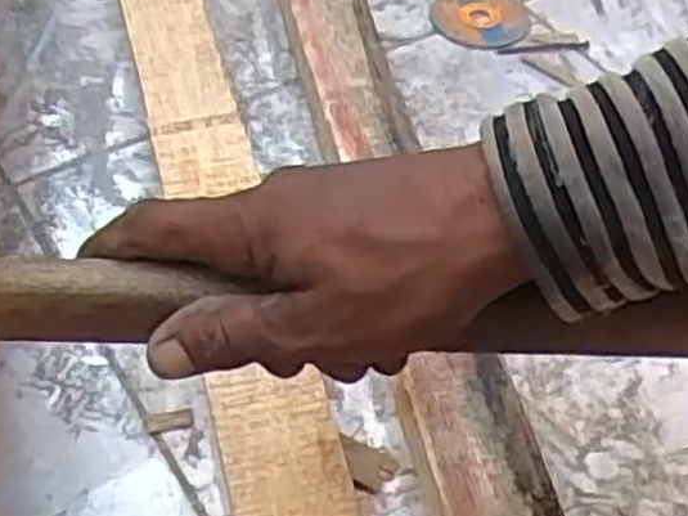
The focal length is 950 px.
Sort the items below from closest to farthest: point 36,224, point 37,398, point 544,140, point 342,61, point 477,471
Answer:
point 544,140, point 477,471, point 37,398, point 36,224, point 342,61

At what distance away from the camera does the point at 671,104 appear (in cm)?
27.4

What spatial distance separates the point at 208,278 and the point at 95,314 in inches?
1.63

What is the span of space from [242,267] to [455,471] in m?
0.17

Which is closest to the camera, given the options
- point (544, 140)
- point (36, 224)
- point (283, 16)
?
point (544, 140)

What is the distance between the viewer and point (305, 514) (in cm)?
40.4

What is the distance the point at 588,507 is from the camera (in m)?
0.46

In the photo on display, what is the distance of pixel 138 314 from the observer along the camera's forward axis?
0.33 metres

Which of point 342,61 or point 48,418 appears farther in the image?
point 342,61

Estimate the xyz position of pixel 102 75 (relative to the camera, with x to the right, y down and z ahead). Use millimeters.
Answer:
(-160, -121, 631)

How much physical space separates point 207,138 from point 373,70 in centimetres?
12.0

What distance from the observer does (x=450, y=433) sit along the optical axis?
0.44 m

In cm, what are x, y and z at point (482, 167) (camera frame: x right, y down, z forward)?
(4.1, -2.7, 28.7)

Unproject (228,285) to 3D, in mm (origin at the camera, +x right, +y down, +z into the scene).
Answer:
(-40, 9, 324)

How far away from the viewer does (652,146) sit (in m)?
0.27

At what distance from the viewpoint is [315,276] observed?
0.29m

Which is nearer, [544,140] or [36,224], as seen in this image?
[544,140]

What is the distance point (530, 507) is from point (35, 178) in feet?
1.13

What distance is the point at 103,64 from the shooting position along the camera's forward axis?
0.64 metres

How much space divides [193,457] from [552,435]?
0.591ft

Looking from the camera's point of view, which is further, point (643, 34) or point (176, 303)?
point (643, 34)

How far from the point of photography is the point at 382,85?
1.921 feet

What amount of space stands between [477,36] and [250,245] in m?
0.44
